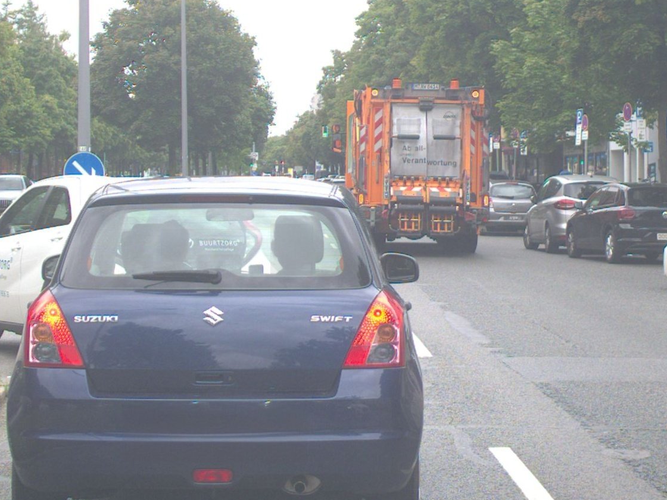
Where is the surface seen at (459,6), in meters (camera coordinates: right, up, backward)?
(3.89, 7.45, -62.75)

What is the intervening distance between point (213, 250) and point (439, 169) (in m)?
29.9

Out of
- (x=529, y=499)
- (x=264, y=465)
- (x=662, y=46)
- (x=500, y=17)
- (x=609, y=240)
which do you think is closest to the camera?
(x=264, y=465)

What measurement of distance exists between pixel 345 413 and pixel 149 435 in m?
0.76

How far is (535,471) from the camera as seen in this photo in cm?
1064

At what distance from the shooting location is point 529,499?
9.74 m

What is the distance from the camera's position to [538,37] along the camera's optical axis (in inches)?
2244

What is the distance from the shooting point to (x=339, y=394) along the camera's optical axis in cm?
795

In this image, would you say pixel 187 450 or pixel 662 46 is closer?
pixel 187 450

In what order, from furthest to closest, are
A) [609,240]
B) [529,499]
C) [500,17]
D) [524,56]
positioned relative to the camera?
[500,17] → [524,56] → [609,240] → [529,499]

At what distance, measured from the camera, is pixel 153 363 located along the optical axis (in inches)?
310

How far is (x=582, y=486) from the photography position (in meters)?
10.2

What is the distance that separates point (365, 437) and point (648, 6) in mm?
35531

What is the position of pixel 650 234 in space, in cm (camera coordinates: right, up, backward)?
(555, 27, -3580)

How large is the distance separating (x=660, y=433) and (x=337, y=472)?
483cm

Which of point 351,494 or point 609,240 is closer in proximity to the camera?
point 351,494

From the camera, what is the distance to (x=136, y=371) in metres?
7.89

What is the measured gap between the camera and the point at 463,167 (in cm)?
3802

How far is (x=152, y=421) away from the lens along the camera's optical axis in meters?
7.87

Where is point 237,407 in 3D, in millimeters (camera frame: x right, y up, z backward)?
(-373, -606, -7919)

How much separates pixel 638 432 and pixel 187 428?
5.16 metres

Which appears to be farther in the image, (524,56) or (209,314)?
(524,56)

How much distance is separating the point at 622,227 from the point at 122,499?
29.2m
